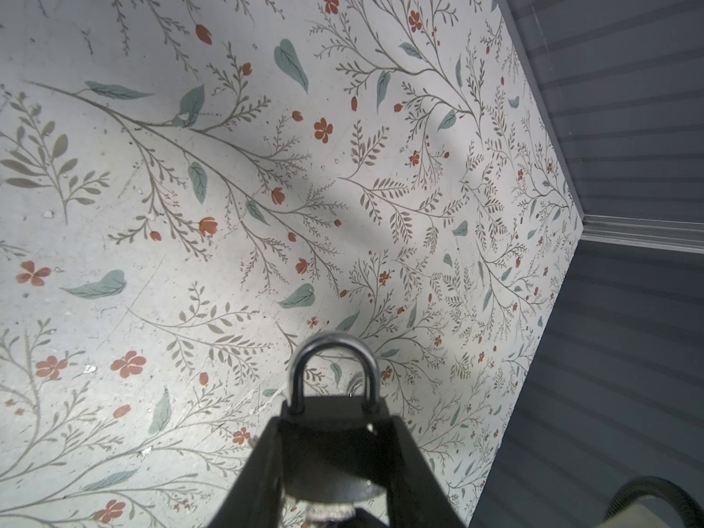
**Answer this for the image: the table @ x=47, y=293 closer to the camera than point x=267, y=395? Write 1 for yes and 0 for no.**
1

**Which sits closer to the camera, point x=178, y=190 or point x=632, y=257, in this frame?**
Point x=178, y=190 is closest.

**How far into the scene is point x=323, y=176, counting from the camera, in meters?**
It's about 0.235m away.

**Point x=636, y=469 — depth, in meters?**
Approximately 0.511m.

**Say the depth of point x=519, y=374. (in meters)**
About 0.580m.

